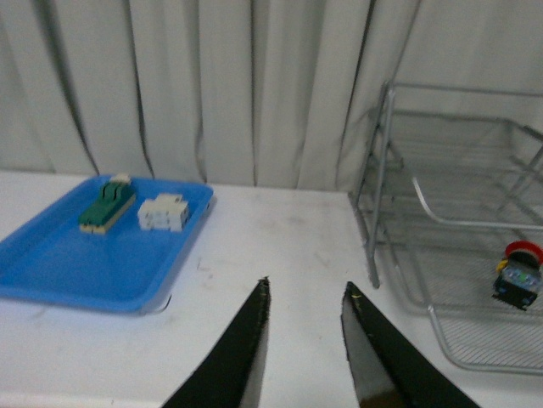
Query: the white block how wide
Report lengths in millimetres.
Result: Approximately 82 mm.
Query: Camera-to-white block range (millimetres)?
Result: 553 mm.
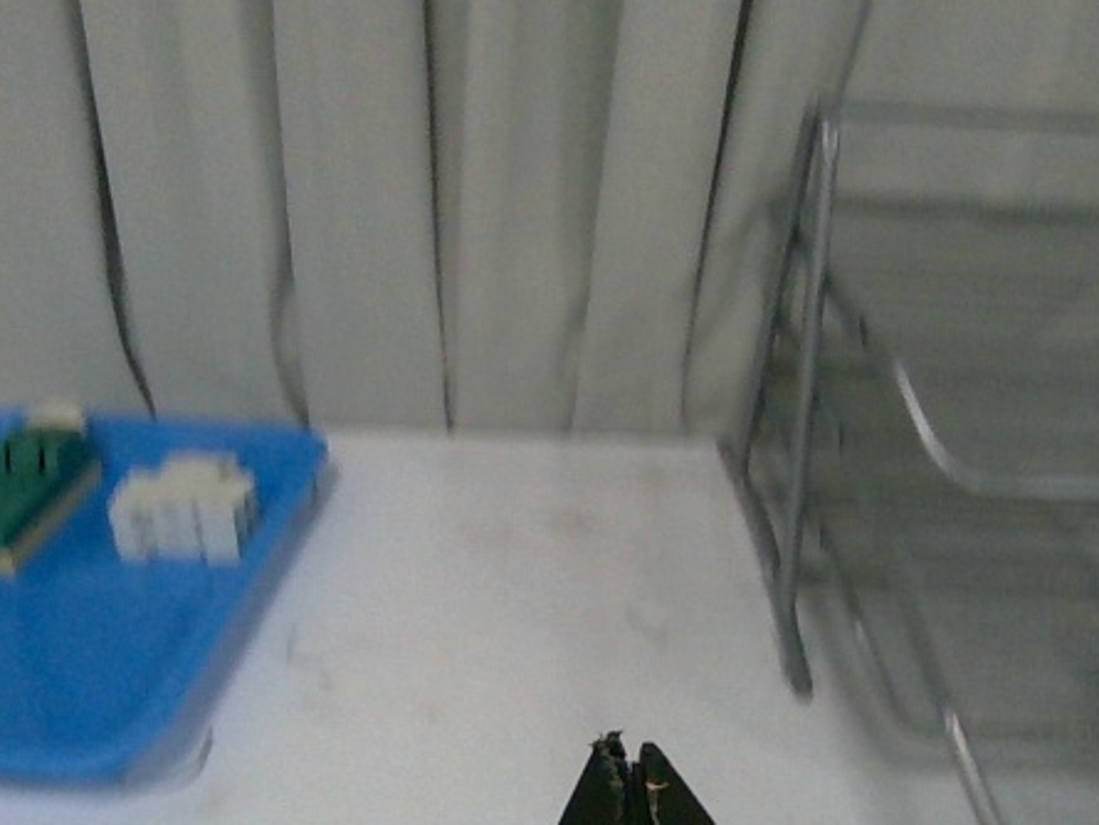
Query: Camera-to-rack range (millimetres)?
Result: 515 mm.
